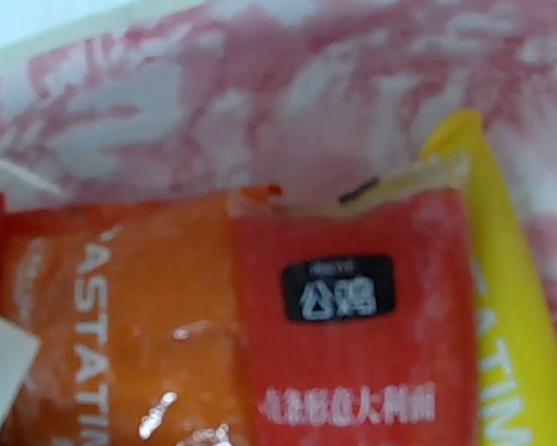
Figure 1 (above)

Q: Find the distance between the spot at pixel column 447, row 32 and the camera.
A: 10.2 in
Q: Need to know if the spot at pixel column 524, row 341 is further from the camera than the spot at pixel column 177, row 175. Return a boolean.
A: false
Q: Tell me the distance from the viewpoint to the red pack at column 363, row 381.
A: 8.0 in
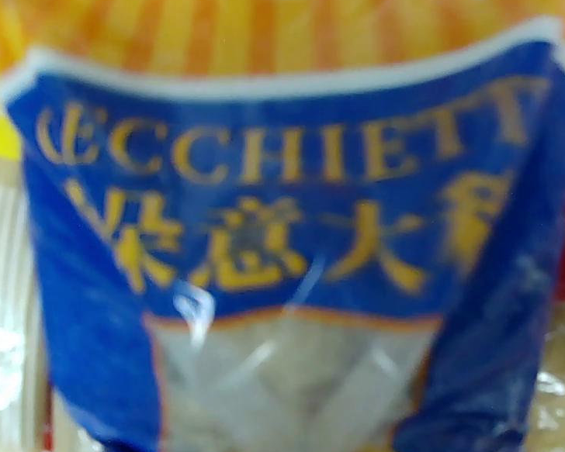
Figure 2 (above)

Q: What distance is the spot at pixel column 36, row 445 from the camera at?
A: 7.3 in
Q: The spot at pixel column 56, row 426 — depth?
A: 7.3 in
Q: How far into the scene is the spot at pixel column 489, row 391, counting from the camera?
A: 3.8 in
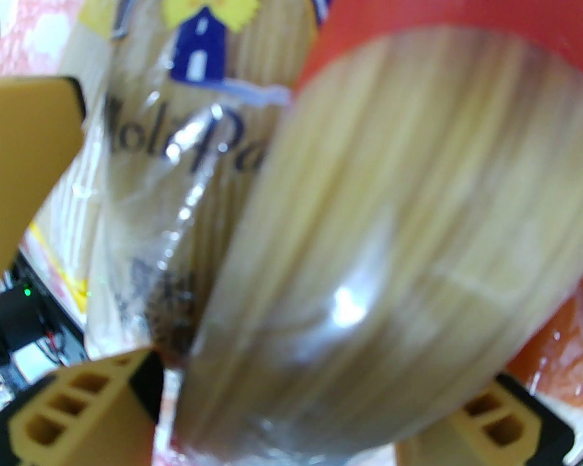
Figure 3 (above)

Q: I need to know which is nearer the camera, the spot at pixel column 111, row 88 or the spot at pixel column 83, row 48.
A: the spot at pixel column 111, row 88
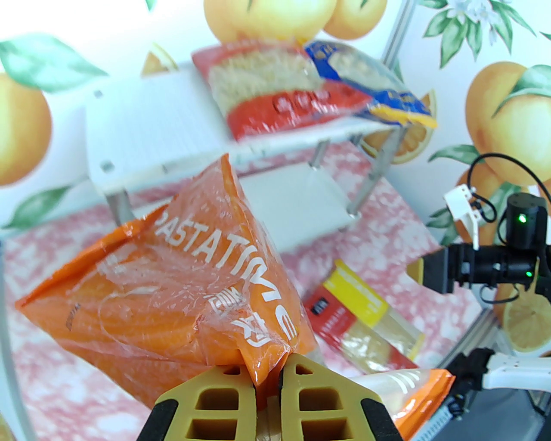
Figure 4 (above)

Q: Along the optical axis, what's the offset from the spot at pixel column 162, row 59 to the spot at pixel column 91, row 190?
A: 5.7 in
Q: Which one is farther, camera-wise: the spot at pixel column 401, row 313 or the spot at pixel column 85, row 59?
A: the spot at pixel column 401, row 313
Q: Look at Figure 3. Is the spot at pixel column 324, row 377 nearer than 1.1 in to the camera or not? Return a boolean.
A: false
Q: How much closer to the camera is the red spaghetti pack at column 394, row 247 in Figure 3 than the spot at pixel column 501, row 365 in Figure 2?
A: 1.9 in
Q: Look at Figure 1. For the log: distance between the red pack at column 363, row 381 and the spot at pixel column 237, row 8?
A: 7.6 in
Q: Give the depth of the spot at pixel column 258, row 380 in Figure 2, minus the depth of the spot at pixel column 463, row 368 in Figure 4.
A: -13.1 in
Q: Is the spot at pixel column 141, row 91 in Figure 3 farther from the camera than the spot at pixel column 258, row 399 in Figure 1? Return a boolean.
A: false
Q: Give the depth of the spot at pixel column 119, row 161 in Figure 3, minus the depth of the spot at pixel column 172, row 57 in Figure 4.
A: -16.0 in
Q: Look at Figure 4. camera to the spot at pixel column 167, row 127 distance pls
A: 11.2 in
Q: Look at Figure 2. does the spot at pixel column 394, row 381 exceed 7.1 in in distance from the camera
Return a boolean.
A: false
